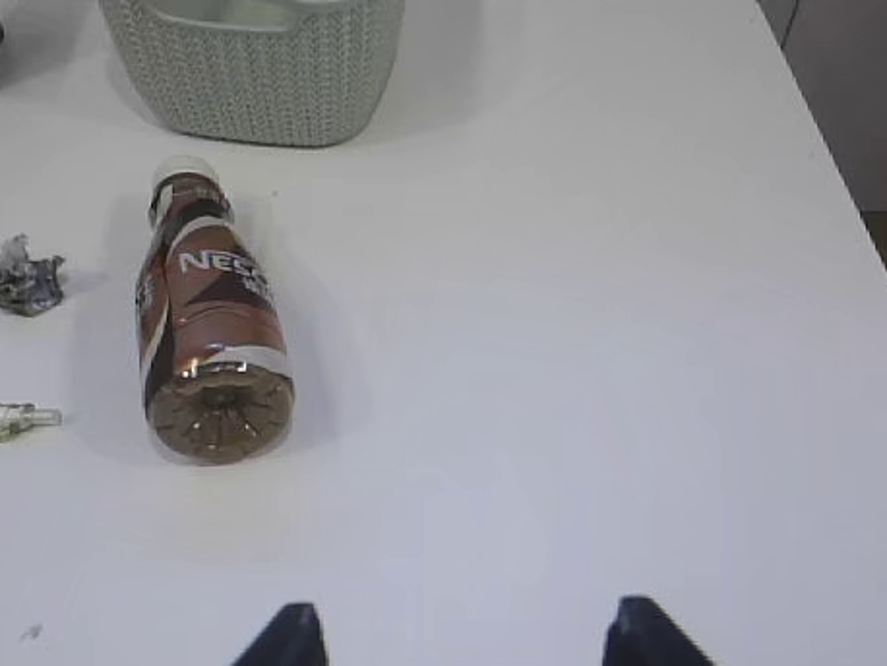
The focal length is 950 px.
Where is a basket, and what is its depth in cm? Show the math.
Location: (270, 72)
Endpoints: (130, 73), (388, 73)
Apparent span = 388 - 130 = 258 px
True span ≈ 13.6 cm
Depth = focal length * true span / apparent span = 950 * 13.6 / 258 = 50.1 cm
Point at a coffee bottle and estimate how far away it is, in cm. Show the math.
Location: (215, 366)
Endpoints: (139, 315), (272, 304)
Apparent span = sqrt((272 - 139)^2 + (315 - 304)^2) = 133 px
True span ≈ 5.3 cm
Depth = focal length * true span / apparent span = 950 * 5.3 / 133 = 37.9 cm
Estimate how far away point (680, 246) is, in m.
0.505
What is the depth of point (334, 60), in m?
0.487
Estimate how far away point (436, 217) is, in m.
0.509
